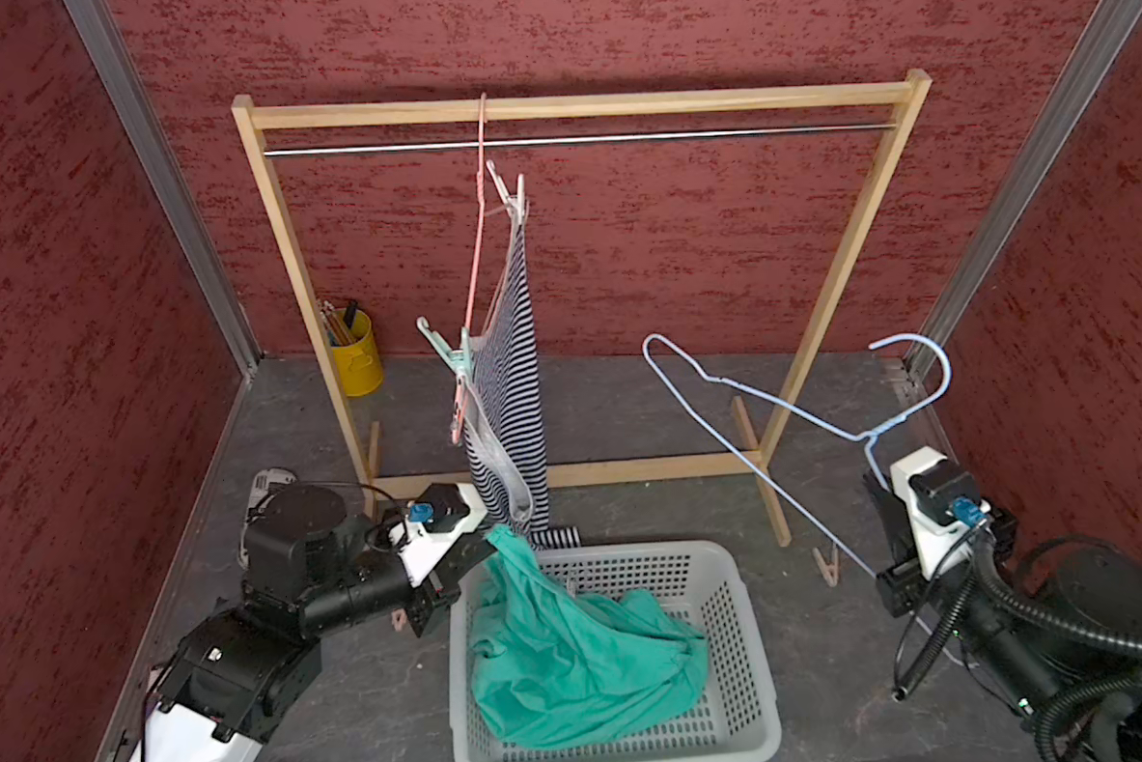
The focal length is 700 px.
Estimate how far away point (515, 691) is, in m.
0.781
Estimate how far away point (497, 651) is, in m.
0.735
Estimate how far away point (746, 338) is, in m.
1.230
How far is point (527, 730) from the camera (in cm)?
79.5
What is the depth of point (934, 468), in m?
0.462
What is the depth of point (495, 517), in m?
0.795
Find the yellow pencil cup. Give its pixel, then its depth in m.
(360, 374), 1.123 m
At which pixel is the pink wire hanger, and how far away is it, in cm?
(458, 413), 59.5 cm
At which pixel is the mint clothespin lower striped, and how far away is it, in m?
(460, 360), 0.607 m
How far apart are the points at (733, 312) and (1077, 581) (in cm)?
83.4
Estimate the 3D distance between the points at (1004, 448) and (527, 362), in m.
0.730
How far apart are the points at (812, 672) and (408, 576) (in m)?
0.579
